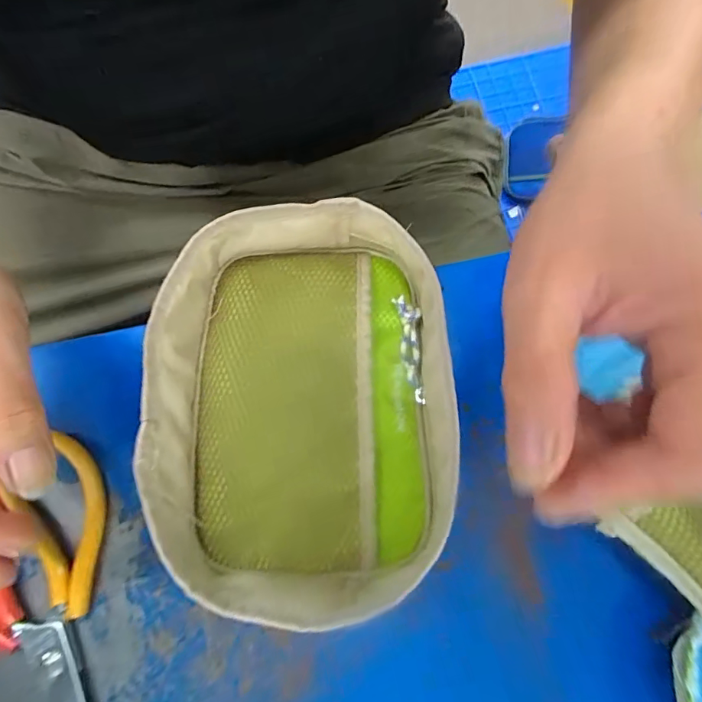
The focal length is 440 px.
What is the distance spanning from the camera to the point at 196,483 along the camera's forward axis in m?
0.251

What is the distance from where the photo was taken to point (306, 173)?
0.343 meters

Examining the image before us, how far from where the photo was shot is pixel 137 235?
14.27 inches

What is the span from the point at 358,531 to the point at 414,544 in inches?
1.26

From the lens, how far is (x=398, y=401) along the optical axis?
10.12 inches

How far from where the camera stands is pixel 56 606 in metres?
0.241

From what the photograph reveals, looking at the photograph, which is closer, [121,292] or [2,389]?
[2,389]

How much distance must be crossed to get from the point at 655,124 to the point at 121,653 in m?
0.355

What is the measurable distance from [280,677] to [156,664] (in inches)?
2.65

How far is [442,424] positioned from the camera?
22.5 cm

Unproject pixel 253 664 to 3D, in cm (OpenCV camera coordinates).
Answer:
(-5.2, 16.9, 23.9)

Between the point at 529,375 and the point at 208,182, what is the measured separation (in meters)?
0.295

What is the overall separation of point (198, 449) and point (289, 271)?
11.9cm

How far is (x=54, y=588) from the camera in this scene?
0.791ft

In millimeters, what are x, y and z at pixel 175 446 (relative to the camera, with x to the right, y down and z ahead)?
(-94, 51, 238)

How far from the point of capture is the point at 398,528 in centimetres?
24.1

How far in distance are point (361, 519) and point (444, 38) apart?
0.372 meters

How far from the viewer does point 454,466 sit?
20.8 centimetres

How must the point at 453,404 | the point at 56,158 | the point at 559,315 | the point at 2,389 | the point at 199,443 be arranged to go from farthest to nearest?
the point at 56,158 → the point at 199,443 → the point at 453,404 → the point at 2,389 → the point at 559,315

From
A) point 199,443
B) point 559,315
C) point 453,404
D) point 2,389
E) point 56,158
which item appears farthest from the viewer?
point 56,158

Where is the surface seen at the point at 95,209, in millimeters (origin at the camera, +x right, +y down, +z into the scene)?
(-211, -117, 367)

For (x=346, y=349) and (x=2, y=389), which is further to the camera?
(x=346, y=349)

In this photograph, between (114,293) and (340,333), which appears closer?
(340,333)
